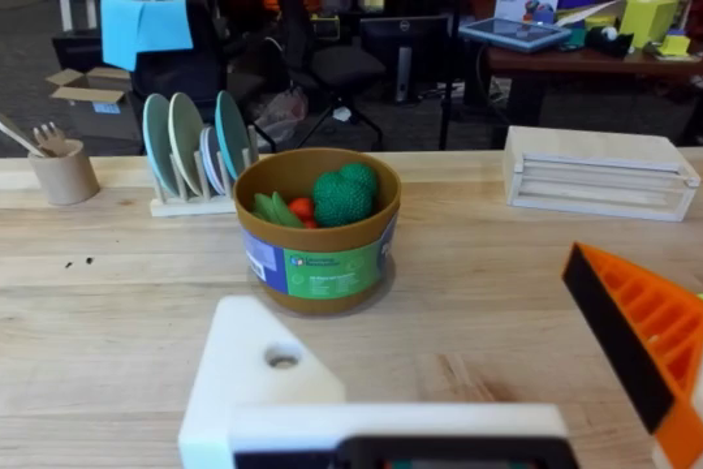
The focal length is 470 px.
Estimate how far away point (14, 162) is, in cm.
65.3
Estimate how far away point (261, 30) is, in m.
3.133
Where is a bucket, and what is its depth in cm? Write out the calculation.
Pixel: (317, 266)
Edge pixels: (244, 231), (392, 231)
Size in pixels = 392 − 244 = 148 px
True size ≈ 11.7 cm
Depth = focal length × true size ÷ size in pixels = 470 × 11.7 ÷ 148 = 37.2 cm
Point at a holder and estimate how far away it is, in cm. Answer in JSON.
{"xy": [65, 173], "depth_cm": 54.1}
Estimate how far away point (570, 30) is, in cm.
145.7
